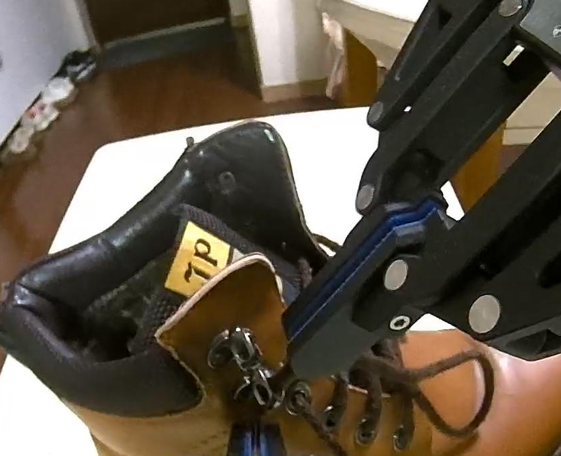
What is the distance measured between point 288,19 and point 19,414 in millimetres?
1959

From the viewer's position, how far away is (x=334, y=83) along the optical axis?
1536 millimetres

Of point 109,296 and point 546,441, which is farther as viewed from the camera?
point 546,441

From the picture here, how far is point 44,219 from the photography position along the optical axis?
1.758 meters

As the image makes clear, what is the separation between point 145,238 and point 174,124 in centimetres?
213.7

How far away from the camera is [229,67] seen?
271.3 cm

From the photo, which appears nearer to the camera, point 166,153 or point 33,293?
point 33,293

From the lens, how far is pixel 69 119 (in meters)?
2.514

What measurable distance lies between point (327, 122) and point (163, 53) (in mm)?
2870

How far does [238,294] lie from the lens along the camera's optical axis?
0.128 meters

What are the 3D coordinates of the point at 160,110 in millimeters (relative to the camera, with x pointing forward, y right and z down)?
(2366, -569, -585)

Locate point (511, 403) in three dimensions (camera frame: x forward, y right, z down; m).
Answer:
(0.217, 0.114, 0.081)

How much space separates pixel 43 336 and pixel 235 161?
8.6 cm

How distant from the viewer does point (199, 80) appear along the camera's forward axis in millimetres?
2604

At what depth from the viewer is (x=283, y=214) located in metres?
0.169

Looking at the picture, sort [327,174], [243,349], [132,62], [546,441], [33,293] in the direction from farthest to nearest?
[132,62]
[327,174]
[546,441]
[33,293]
[243,349]

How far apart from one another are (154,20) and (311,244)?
12.246 ft

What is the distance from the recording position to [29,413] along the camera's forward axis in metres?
0.321

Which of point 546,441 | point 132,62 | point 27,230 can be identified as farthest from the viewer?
point 132,62

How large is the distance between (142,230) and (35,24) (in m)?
3.054

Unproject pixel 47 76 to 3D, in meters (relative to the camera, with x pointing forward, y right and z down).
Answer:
(2.737, -1.377, -0.973)

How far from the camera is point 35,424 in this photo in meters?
0.313
